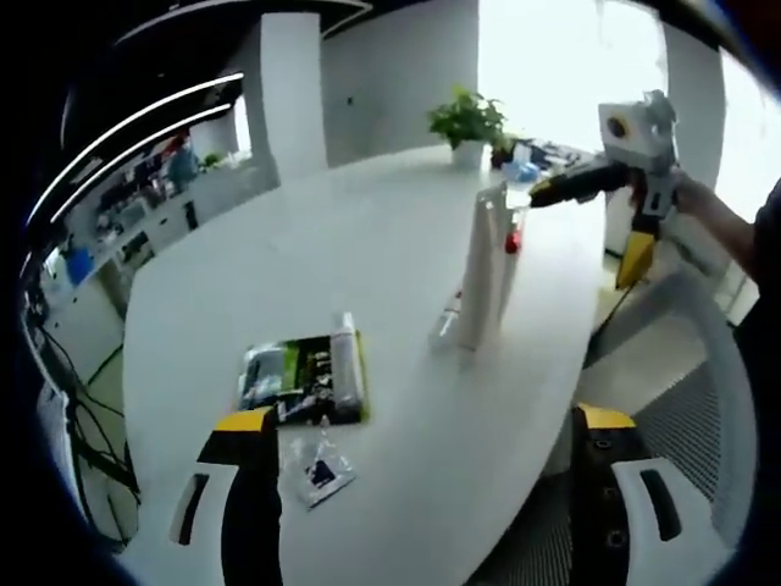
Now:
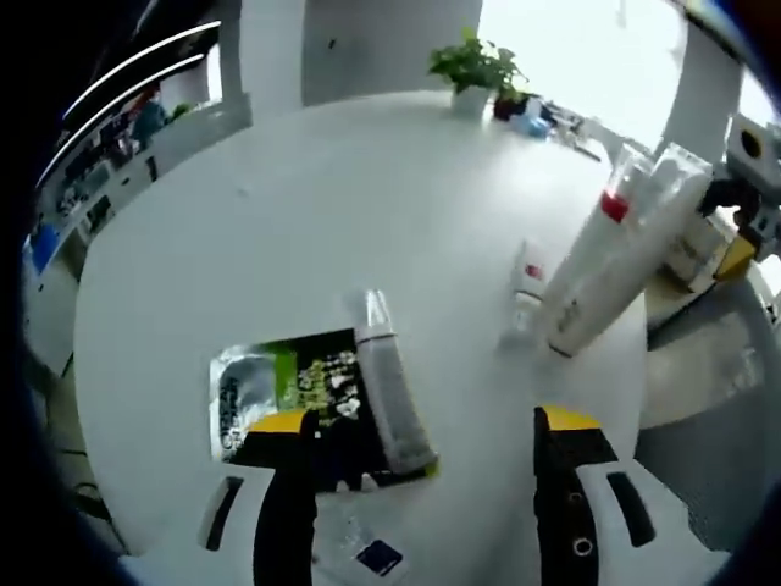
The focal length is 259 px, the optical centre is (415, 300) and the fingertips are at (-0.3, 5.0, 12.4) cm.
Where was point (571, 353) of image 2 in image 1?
[475, 348]
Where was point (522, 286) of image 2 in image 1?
[451, 305]
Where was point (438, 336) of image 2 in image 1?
[388, 338]
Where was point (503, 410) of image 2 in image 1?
[423, 384]
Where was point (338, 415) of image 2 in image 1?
[317, 382]
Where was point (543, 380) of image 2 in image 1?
[455, 366]
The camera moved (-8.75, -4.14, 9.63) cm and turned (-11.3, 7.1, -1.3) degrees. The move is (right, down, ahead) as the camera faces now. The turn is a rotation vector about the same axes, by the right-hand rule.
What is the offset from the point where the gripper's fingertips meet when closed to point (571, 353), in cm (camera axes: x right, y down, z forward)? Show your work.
In image 1: (475, 348)
Lens distortion: too large to triangulate
Depth ≈ 15.4 cm
Right of the camera ≈ 10.9 cm
Down from the camera ≈ 3.7 cm
Offset = (right, down, depth) − fingertips = (10.9, 3.7, 15.4) − (-0.3, 5.0, 12.4) = (11.2, -1.3, 3.0) cm
Would the fingertips close on that exact spot? no
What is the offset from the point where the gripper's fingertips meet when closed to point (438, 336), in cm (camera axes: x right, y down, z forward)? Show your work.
In image 1: (388, 338)
Lens distortion: small
With the camera's turn undone = (388, 338) rotated by (11.3, -7.1, 1.3) degrees = (355, 286)
Shift in x = 355 − 438 = -83 px
Pixels from centre = 355 − 415 = -60 px
Depth = (focal length × move right − pixels from centre × move ahead) / shift = (259 × (-8.75) − (-60) × 9.63) / (-83) = (-2266.25 − (-577.8)) / (-83) = -1688.45 / (-83) = 20.3 cm
Right of the camera = (x − centre x) × depth / focal length = (438 − 415) × 20.3 / 259 = 1.8 cm
Down from the camera = (y − centre y) × depth / focal length = (336 − 300) × 20.3 / 259 = 2.8 cm
Offset = (right, down, depth) − fingertips = (1.8, 2.8, 20.3) − (-0.3, 5.0, 12.4) = (2.1, -2.2, 7.9) cm
Would the fingertips close on that exact spot? no
